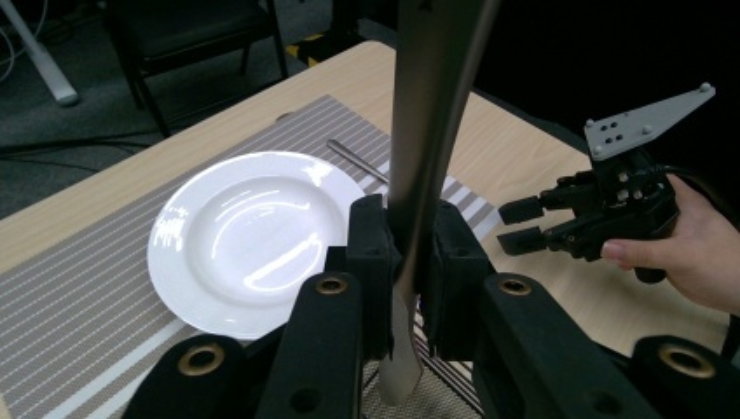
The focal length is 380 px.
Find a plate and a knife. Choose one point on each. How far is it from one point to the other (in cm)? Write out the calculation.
Plate: pixel (243, 236), depth ≈ 38.6 cm
Knife: pixel (428, 131), depth ≈ 6.8 cm
Difference across the image ≈ 14.6 cm
Depth difference = 38.6 - 6.8 = 31.8 cm
Total distance = √(difference across the image² + depth difference²) = √(14.6² + 31.8²) = 35.0 cm
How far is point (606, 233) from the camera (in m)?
0.30
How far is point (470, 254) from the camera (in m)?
0.08
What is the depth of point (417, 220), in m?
0.08
